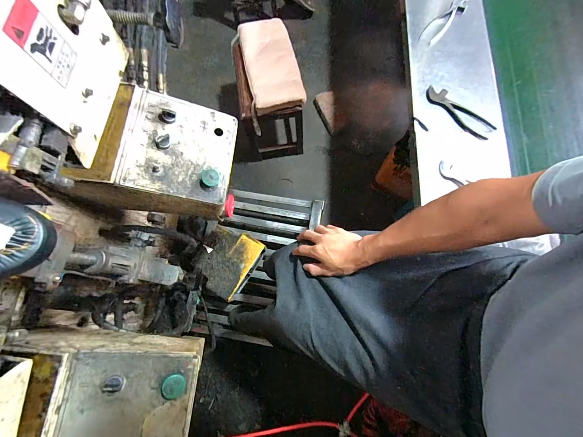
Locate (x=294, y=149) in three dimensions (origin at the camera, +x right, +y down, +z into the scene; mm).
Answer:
(17, -354, 1461)

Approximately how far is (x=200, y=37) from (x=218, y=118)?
1.416 metres

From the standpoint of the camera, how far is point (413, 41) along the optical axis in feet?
2.729

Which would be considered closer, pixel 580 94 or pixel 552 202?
pixel 552 202

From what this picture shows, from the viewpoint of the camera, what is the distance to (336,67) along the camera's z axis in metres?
1.737

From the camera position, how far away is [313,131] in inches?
64.70

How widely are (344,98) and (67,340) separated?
1.541 metres

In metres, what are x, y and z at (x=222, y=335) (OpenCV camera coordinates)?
(-0.256, 0.438, 1.064)

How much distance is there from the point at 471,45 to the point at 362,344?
0.890 metres

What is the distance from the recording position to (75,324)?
0.759m

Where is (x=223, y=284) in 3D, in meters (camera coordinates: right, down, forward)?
(-0.233, 0.227, 0.974)

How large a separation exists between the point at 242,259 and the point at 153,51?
65.0 centimetres

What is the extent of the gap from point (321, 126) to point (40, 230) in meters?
1.517

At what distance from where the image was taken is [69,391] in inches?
19.25

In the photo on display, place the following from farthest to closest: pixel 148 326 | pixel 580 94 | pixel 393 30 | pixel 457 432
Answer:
1. pixel 393 30
2. pixel 148 326
3. pixel 580 94
4. pixel 457 432

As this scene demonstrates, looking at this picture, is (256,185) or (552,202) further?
(256,185)

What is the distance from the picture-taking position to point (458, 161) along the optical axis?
0.718 meters

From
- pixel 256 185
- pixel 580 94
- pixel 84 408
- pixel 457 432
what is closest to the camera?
pixel 457 432

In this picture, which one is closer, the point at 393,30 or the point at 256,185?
the point at 256,185

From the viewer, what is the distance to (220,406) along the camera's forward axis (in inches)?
47.96

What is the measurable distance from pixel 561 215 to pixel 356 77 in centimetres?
164.9

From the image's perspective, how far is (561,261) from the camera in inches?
12.22

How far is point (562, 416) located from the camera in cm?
24.2
